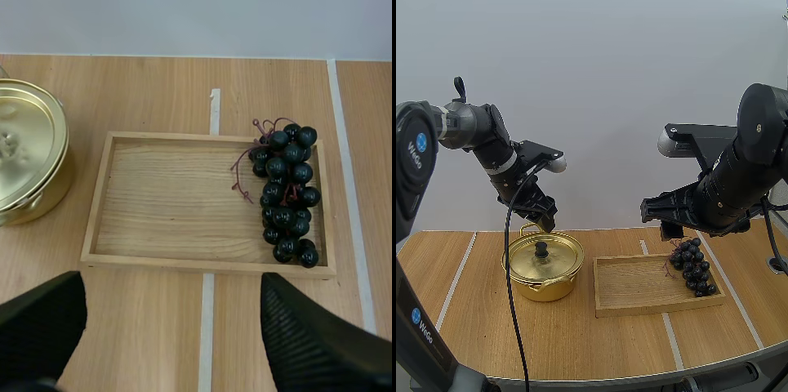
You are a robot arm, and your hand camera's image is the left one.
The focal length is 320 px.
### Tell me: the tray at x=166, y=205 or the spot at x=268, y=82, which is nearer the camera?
The tray at x=166, y=205, it seems.

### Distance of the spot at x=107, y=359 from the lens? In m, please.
The spot at x=107, y=359 sits about 0.312 m away.

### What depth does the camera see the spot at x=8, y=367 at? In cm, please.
7.5 cm.

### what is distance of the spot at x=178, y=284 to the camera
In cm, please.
Estimated at 33.8 cm.

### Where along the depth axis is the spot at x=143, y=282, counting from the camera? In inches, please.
Roughly 13.4 in.

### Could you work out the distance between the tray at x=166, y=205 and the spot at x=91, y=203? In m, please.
About 0.091 m apart.

